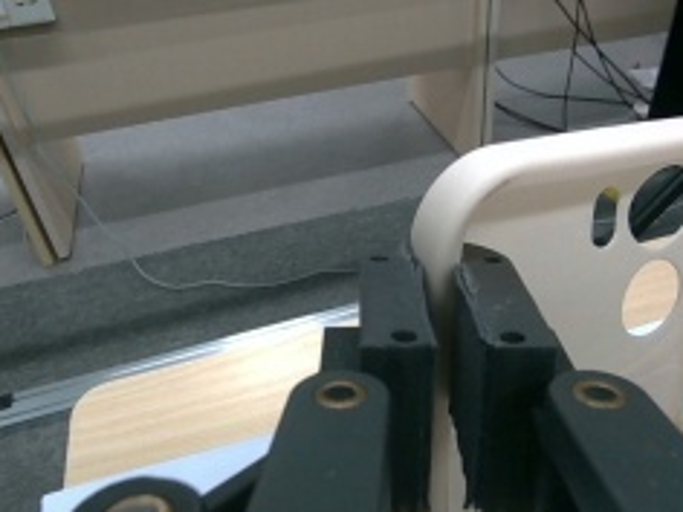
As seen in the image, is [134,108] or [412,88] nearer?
[134,108]

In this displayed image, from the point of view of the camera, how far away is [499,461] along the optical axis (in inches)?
3.16

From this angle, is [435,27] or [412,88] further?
[412,88]

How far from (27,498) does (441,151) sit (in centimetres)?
142.9

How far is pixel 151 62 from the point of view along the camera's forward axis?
1497 mm

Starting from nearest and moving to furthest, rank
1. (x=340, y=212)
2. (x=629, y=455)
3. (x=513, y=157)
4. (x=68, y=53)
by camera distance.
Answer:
1. (x=629, y=455)
2. (x=513, y=157)
3. (x=68, y=53)
4. (x=340, y=212)

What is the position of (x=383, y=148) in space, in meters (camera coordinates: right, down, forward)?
(0.138, -0.346, 2.025)

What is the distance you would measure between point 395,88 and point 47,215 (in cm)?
132.0

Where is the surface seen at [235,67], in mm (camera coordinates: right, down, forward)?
(-256, -460, 1548)

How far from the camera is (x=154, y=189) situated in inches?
77.48

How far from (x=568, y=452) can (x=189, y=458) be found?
0.336m

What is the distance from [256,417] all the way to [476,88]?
147.9 cm

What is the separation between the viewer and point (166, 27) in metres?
1.456

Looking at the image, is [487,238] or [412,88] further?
[412,88]

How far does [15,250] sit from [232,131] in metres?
0.805

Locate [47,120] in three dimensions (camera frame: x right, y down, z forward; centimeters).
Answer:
(-69.8, -32.5, 153.1)

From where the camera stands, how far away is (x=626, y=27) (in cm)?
167.3

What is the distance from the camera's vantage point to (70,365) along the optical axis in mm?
1409

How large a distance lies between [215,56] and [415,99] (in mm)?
893

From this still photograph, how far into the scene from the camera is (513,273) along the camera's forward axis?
3.80 inches

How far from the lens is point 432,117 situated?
2.076 meters

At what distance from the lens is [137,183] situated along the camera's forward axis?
201.0 centimetres

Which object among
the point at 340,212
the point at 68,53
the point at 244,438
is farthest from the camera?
the point at 340,212
